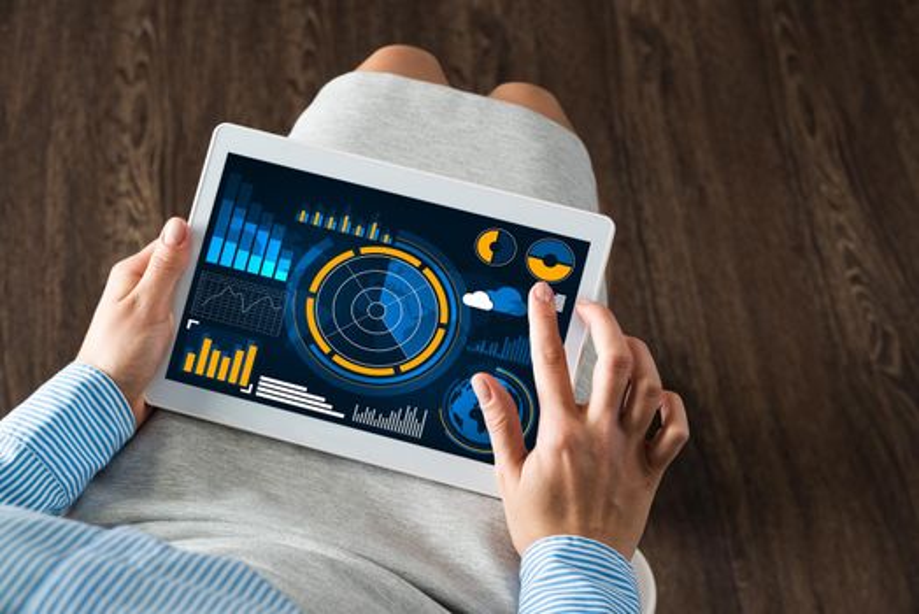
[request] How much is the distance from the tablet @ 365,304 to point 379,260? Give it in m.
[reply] 0.027 m
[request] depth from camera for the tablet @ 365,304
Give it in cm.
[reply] 84.7 cm
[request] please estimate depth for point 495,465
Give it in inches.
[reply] 32.7 in
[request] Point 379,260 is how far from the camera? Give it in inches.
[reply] 33.4 in
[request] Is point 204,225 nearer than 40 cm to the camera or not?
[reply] No
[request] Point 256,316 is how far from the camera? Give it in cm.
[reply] 84.0 cm
